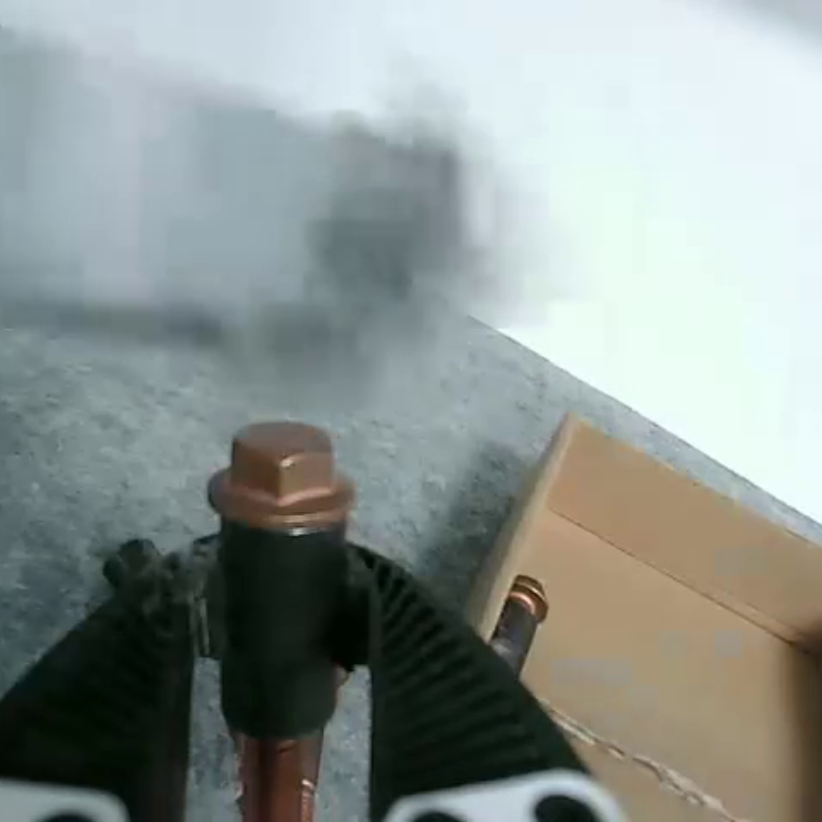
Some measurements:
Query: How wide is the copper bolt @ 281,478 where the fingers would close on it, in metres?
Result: 0.017
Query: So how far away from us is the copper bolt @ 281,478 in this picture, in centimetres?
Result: 9.7
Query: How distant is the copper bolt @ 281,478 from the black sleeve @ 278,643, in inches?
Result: 1.0
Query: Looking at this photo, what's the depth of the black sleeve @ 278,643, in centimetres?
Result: 10.5
